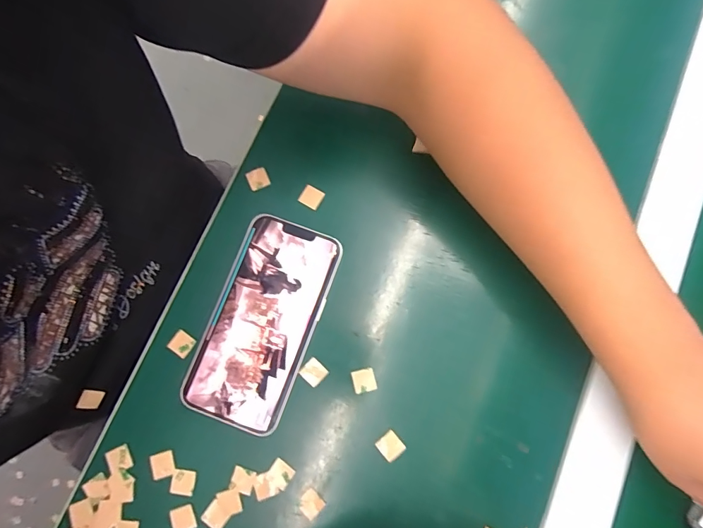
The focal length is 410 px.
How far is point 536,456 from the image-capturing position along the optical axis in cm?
28.3

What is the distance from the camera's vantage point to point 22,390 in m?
0.257

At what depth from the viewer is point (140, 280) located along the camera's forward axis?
0.319 meters

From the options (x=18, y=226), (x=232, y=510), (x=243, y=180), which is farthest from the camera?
(x=243, y=180)

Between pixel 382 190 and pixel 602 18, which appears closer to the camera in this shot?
pixel 382 190

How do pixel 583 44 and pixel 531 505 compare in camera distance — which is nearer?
pixel 531 505

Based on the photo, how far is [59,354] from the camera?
0.924ft

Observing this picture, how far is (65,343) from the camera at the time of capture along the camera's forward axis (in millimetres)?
284

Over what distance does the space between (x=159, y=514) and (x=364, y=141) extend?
0.303 metres

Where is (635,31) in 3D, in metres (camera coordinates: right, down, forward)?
(0.252, -0.207, 0.369)

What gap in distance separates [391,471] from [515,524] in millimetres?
88

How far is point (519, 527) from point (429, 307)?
15.6 centimetres

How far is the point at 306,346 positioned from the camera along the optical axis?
11.58 inches

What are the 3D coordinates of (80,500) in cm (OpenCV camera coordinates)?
(-18.4, 16.0, 28.1)

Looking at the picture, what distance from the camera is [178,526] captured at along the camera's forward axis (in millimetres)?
277

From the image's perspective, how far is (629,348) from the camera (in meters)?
0.240

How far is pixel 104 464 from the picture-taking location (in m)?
0.286

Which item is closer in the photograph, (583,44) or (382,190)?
(382,190)

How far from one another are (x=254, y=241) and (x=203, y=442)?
14.5 centimetres

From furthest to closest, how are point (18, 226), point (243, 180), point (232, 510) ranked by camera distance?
point (243, 180) > point (232, 510) > point (18, 226)

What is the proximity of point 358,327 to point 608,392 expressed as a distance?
0.172 metres

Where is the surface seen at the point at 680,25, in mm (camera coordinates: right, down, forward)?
(277, -200, 349)

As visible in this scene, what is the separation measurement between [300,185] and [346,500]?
22.9cm
